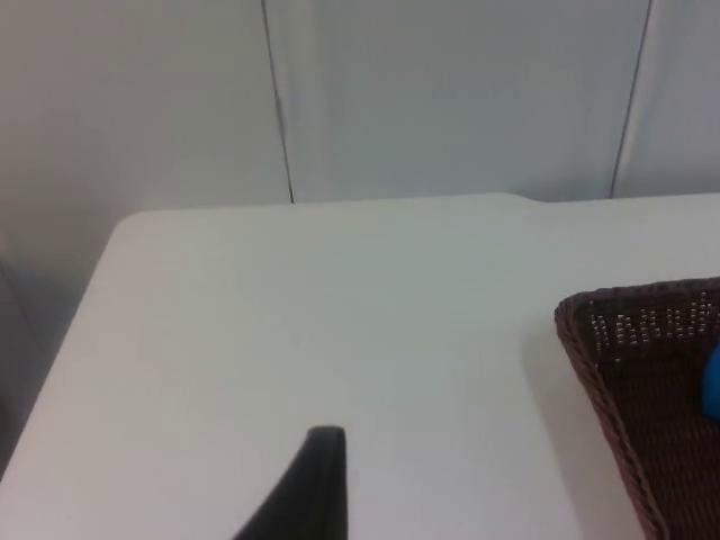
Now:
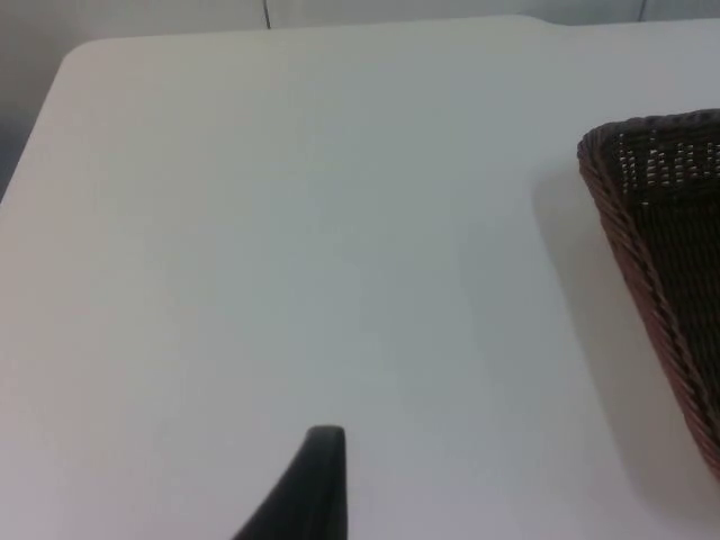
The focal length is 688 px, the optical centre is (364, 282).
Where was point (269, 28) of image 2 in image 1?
[292, 203]
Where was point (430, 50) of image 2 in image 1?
[430, 221]
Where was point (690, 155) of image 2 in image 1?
[652, 319]
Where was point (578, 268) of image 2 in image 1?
[561, 416]
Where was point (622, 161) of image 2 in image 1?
[594, 324]
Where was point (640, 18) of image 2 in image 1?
[611, 194]
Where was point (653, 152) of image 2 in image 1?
[620, 316]
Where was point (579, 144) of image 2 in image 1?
[556, 310]
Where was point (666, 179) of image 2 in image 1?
[634, 339]
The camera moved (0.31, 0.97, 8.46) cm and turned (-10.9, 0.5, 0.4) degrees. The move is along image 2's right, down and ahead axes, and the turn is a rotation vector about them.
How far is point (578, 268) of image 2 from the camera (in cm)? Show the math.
Match in image 1: (561, 416)
Lens distortion: small
Corrected for the turn = (561, 416) rotated by (10.9, -0.5, -0.4) degrees = (551, 282)
Shift in x = 551 - 578 = -27 px
Pixels from centre = 551 - 364 = 187 px
Depth = (focal length * move right - pixels from centre * move ahead) / shift = (688 * 0.31 - 187 * 8.46) / (-27) = (213.28 - 1582.02) / (-27) = -1368.74 / (-27) = 50.7 cm
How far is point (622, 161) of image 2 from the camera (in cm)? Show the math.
Match in image 1: (594, 324)
Lens distortion: small
Corrected for the turn = (594, 324) rotated by (10.9, -0.5, -0.4) degrees = (589, 191)
Shift in x = 589 - 622 = -33 px
Pixels from centre = 589 - 364 = 225 px
Depth = (focal length * move right - pixels from centre * move ahead) / shift = (688 * 0.31 - 225 * 8.46) / (-33) = (213.28 - 1903.5) / (-33) = -1690.22 / (-33) = 51.2 cm
